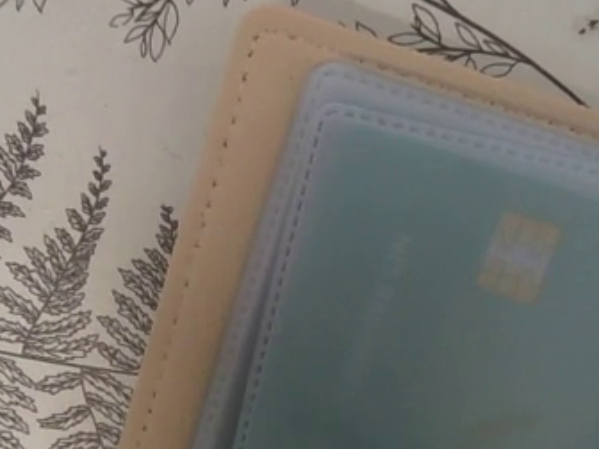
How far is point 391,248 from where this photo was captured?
0.334 feet

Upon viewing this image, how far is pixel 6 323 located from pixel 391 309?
0.203ft

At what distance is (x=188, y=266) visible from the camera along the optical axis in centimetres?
10.8

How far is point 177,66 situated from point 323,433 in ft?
0.195

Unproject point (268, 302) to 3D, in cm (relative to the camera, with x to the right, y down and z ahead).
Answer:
(-0.5, 1.2, 10.5)

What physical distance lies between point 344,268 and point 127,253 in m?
0.034

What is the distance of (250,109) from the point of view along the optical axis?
0.339ft

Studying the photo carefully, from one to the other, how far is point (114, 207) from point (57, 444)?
0.041 metres

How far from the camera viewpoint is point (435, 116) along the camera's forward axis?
3.89 inches

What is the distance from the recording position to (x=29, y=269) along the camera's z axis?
110 mm

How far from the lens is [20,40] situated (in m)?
0.106

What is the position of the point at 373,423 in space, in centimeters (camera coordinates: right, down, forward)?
(1.1, 3.0, 10.6)

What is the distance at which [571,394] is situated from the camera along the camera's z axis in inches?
4.06

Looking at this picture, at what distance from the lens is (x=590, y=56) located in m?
0.098
